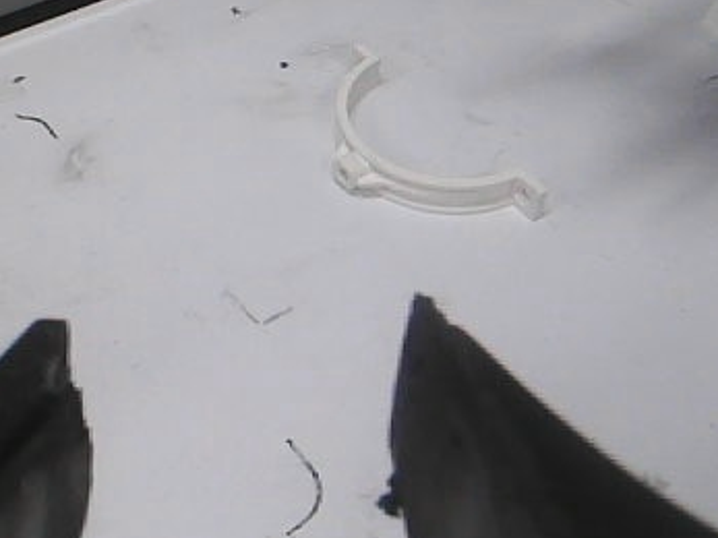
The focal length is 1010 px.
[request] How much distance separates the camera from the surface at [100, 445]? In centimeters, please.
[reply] roughly 42.7 centimeters
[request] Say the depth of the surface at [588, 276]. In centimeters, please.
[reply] roughly 50.8 centimeters
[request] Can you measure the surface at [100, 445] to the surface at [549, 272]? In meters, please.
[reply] roughly 0.227 meters
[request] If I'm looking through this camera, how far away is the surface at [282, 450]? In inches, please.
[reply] roughly 17.1 inches
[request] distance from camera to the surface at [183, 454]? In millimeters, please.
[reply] roughly 429 millimeters
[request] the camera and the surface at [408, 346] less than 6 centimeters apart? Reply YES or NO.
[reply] NO
